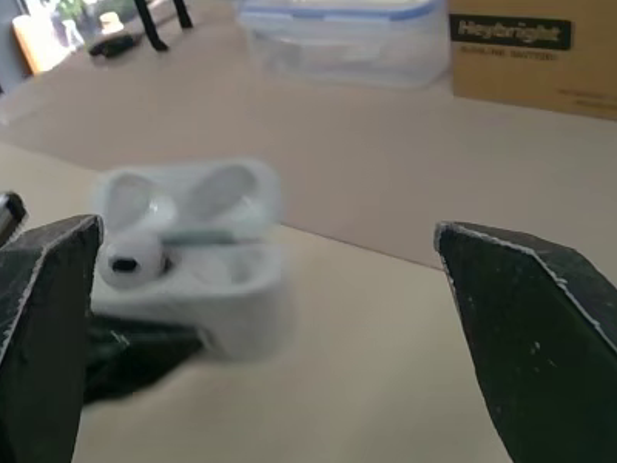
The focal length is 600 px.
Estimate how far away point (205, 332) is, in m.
0.158
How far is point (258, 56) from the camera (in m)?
0.569
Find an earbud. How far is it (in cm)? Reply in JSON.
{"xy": [130, 258], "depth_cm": 15.7}
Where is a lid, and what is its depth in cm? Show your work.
Pixel: (229, 199)
Edges: (95, 210), (279, 196)
Apparent size = sqrt((279 - 95)**2 + (210 - 196)**2) = 185 px
Actual size ~ 5.2 cm
Depth = focal length * actual size / apparent size = 600 * 5.2 / 185 = 16.9 cm
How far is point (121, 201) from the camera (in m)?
0.171
